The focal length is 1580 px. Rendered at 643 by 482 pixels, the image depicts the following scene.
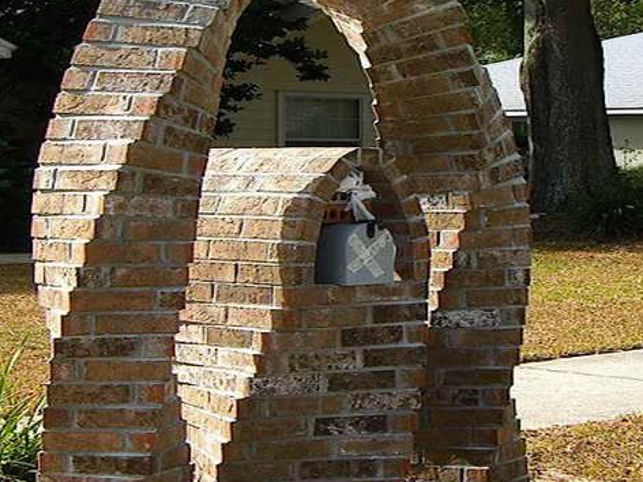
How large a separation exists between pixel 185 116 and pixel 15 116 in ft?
56.8

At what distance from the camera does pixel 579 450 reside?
790cm

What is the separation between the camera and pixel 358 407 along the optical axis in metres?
5.84

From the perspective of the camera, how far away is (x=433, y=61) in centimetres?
629

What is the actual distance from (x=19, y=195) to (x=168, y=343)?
14.2 meters

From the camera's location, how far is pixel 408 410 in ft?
19.4

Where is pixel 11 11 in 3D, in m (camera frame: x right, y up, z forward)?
(-4.27, 3.16, 21.66)

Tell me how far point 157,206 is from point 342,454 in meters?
1.24

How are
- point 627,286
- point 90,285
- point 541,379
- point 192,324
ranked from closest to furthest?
point 90,285
point 192,324
point 541,379
point 627,286

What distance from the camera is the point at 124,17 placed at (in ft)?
17.7

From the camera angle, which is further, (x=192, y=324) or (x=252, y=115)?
(x=252, y=115)

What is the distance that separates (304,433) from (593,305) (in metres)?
8.78

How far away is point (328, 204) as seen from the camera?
19.5ft

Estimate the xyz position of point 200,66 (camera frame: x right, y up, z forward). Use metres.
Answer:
(-0.41, 0.60, 5.38)

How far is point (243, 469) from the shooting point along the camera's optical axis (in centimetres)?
575

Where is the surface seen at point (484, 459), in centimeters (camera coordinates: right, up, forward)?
(65, -88, 632)

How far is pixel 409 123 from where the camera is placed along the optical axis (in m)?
6.40

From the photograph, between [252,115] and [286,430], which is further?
[252,115]

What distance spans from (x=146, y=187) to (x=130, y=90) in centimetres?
34

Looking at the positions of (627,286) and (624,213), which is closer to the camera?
(627,286)

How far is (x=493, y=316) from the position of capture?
6.36 metres

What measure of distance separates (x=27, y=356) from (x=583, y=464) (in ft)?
14.6

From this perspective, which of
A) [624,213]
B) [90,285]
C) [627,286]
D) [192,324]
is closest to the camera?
[90,285]
